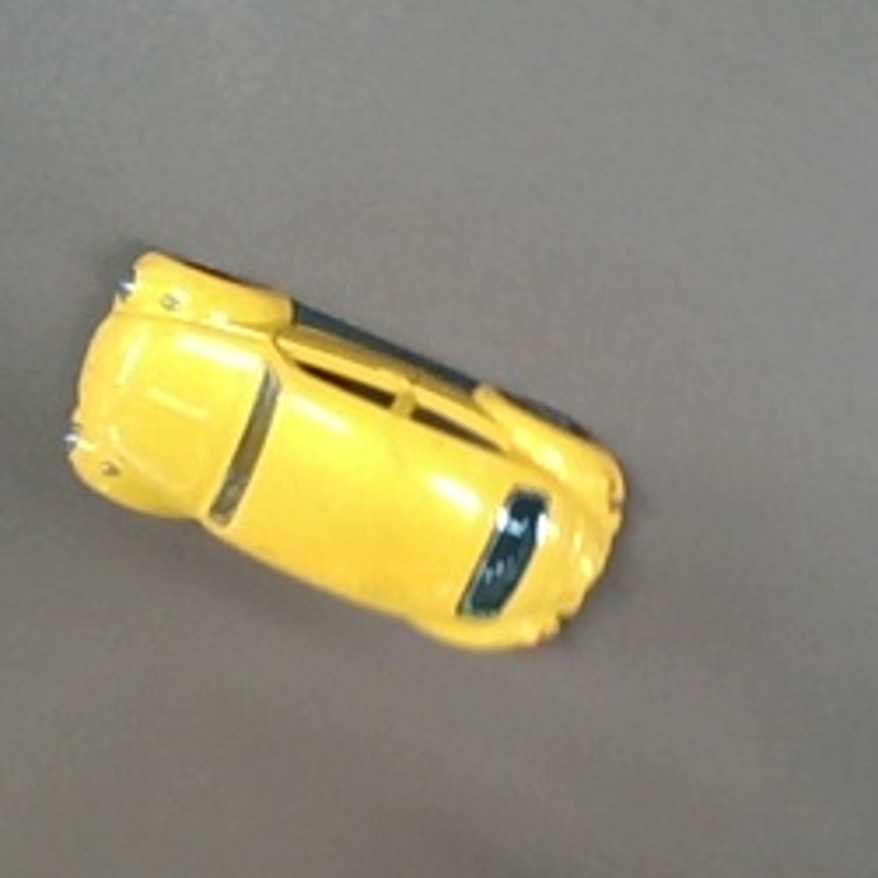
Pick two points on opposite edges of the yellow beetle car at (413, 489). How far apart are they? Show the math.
Physical span: about 10.2 cm
Edge pixels: (87, 351), (603, 569)
Apparent span = sqrt((603 - 87)^2 + (569 - 351)^2) = 560 px
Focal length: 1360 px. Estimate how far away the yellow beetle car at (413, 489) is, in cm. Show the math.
Distance = focal length * physical span / apparent span = 1360 * 10.2 / 560 = 24.8 cm
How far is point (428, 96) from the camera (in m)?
0.252
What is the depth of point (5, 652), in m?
0.284
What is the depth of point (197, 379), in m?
0.238
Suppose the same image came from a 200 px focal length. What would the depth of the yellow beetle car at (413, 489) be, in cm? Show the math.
Distance = focal length * physical span / apparent span = 200 * 10.2 / 560 = 3.6 cm
